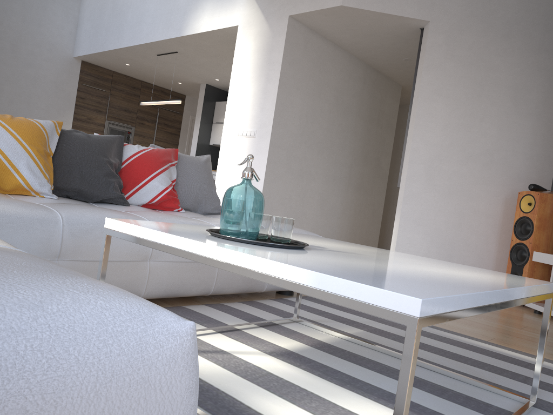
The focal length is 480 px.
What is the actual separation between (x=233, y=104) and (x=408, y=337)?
15.6 ft

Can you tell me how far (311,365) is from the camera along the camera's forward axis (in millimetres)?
1730

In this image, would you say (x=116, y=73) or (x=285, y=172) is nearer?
(x=285, y=172)

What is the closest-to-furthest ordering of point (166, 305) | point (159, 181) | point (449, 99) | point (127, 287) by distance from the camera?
point (127, 287), point (166, 305), point (159, 181), point (449, 99)

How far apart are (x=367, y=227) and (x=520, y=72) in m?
2.76

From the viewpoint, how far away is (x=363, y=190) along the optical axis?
21.0ft

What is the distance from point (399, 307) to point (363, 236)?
18.9 feet

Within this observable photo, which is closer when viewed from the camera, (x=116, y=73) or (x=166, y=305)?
(x=166, y=305)

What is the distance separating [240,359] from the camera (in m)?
1.68

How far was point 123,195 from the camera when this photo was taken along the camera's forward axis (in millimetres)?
2619

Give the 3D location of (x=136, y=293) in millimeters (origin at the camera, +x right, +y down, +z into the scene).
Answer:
(-621, 379, 2121)

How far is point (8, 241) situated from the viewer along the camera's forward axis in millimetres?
1688

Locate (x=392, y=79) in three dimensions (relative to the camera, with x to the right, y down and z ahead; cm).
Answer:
(160, -176, 661)

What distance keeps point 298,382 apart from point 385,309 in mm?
773

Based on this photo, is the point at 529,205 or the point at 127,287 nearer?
the point at 127,287

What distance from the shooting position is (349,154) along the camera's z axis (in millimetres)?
6046

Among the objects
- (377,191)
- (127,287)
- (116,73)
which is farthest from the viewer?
(116,73)

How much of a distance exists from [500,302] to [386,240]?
270 inches

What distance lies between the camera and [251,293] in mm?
2972

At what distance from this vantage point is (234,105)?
5.34 metres

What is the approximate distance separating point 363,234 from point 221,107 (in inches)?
147

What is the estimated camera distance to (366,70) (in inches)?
240

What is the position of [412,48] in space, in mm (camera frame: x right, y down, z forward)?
(1518, -1764, 5330)
